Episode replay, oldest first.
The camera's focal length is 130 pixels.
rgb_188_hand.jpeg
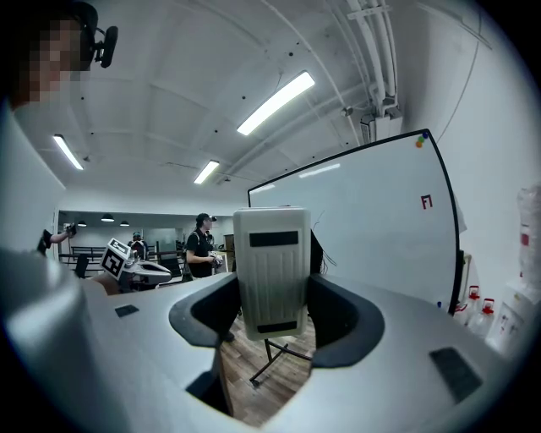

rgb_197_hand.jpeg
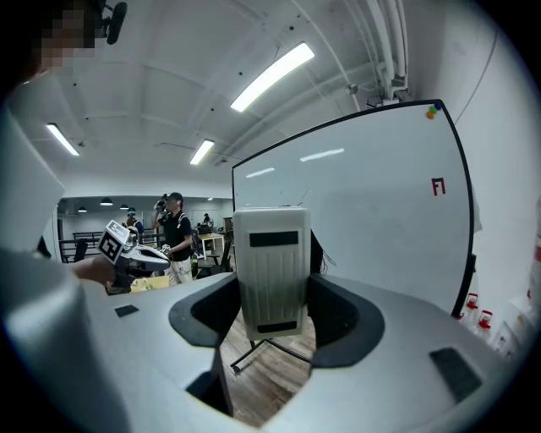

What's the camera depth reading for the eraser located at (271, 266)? About 8.1 centimeters.
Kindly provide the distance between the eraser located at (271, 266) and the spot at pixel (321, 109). About 353.0 centimeters.
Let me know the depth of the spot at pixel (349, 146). About 42.7 centimeters.
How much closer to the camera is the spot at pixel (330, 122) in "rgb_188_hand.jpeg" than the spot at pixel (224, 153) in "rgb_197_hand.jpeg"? 171.8 centimeters.
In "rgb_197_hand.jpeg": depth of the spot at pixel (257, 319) About 8.1 centimeters.
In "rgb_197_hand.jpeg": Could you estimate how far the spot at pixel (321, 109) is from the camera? About 238.1 centimeters.
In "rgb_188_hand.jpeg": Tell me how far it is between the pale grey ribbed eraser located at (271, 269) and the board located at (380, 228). About 63.4 centimeters.
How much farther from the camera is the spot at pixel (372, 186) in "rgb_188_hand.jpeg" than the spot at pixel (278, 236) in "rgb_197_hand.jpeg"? 42.1 centimeters.
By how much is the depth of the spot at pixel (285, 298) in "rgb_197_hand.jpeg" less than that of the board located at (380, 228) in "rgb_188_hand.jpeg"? 39.1 centimeters.
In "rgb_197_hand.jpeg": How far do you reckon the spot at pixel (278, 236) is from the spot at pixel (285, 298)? About 4.8 centimeters.
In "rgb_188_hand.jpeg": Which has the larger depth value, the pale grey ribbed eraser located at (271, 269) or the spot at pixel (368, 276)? The spot at pixel (368, 276).
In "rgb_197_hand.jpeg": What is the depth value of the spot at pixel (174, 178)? About 391.8 centimeters.
